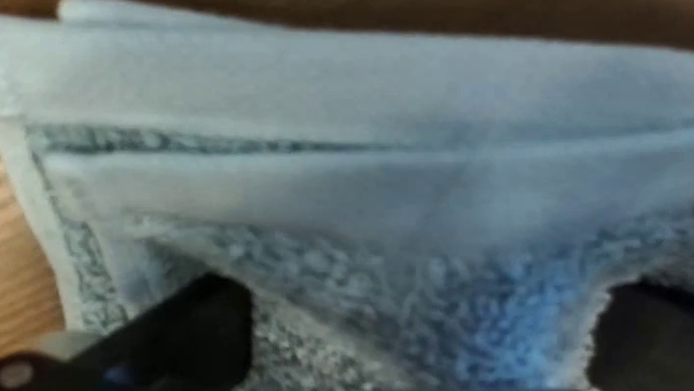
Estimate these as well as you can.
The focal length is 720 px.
Is the surface at 662,295 less than 300 mm out from the lens? -> yes
Distance from the surface at 662,295 to the surface at 476,154 in mm? -> 42
Estimate the camera's range to the surface at 582,67. Give it in mm. -> 117
Estimate how far from the lens the surface at 418,168 is. Give it in mm. -> 125
In three-dimensional space, how far apart are the surface at 232,101 and the surface at 418,168 in mm? -> 34
distance from the surface at 582,67 to the surface at 631,124 in mm? -> 14
